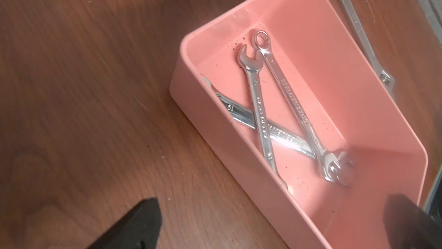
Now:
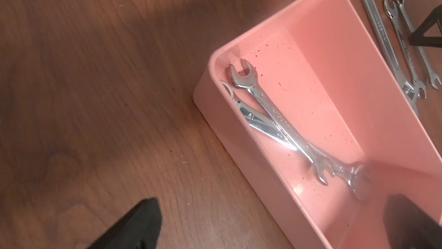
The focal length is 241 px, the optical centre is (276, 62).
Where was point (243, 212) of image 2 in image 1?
[227, 203]
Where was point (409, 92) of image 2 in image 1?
[386, 81]
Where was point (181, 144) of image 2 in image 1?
[159, 138]
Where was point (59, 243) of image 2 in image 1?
[27, 247]
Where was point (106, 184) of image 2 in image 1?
[79, 183]
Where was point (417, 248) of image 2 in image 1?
on the gripper
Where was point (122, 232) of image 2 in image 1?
on the gripper
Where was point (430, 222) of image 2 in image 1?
on the gripper
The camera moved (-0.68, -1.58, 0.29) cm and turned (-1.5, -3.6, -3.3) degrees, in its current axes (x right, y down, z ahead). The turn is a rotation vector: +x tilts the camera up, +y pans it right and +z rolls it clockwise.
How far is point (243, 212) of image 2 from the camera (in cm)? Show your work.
Same point in image 1: (227, 203)
Lens distortion: small, but non-square pixels can throw off triangulation
Depth ~ 21.1 cm
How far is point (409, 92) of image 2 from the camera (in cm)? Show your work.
Same point in image 1: (386, 81)
Lens distortion: small
With the camera's turn undone = (386, 81) rotated by (1.5, 3.6, 3.3) degrees = (403, 82)
Parallax in y = 82 - 92 = -10 px
Pixels from centre = 82 - 62 = 20 px
Depth = (focal length * move down - pixels from centre * move ahead) / parallax = (241 * (-1.58) - 20 * 0.29) / (-10) = (-380.78 - 5.8) / (-10) = -386.58 / (-10) = 38.7 cm
